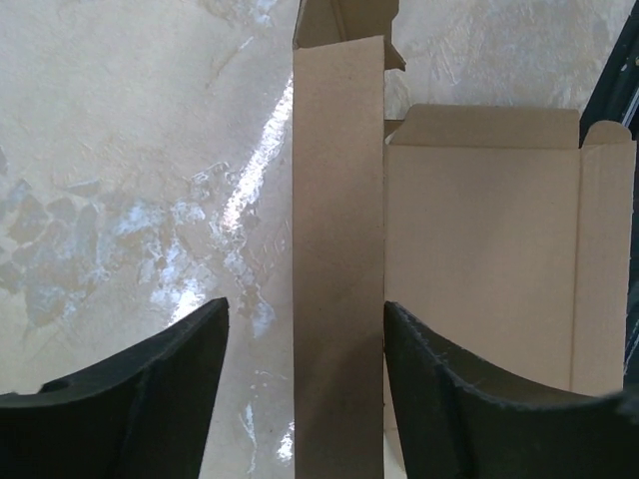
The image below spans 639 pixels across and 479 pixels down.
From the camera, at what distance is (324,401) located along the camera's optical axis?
4.98 inches

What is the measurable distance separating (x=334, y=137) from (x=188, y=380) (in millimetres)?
82

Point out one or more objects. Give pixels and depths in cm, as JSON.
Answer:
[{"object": "upright side panel", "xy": [337, 249], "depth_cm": 12.2}]

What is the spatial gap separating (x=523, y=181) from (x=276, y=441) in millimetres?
241

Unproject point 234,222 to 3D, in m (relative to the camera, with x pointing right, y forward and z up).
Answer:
(-0.059, 0.249, 0.013)

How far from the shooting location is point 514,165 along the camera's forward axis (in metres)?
0.26

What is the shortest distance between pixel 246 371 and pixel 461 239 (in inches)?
6.61

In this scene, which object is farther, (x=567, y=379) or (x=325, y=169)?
(x=567, y=379)

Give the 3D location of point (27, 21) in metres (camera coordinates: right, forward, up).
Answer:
(-0.181, 0.234, 0.134)

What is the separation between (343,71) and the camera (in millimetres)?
118

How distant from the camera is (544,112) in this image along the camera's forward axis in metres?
0.24

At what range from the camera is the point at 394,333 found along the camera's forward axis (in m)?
0.13

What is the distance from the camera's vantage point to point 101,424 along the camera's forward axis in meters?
0.06

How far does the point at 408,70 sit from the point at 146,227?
198 millimetres

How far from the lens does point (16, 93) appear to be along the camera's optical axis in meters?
0.23

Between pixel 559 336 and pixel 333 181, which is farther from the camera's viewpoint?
pixel 559 336

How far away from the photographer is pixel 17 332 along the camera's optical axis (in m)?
0.24

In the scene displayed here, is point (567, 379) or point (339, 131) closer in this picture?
point (339, 131)
